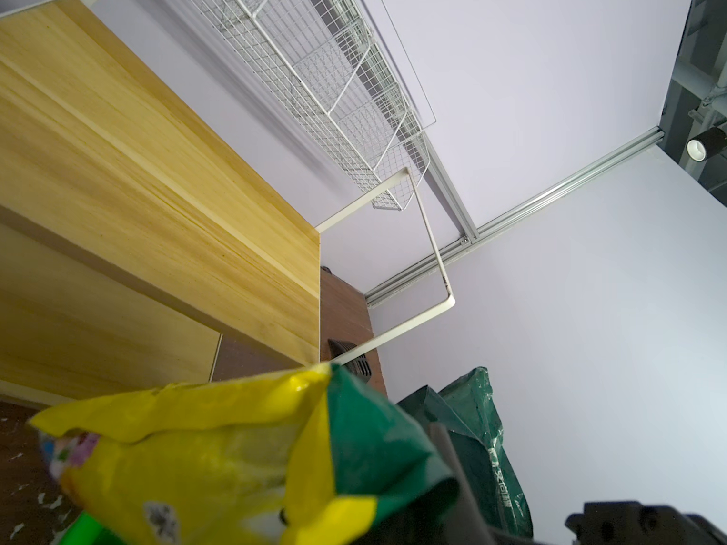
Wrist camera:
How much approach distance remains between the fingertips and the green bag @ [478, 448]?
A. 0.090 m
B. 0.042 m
A
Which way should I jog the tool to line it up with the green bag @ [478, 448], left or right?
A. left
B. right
B
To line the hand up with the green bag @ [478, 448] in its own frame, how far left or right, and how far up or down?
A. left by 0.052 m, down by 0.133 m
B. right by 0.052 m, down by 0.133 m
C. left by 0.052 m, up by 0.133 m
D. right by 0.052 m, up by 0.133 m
B
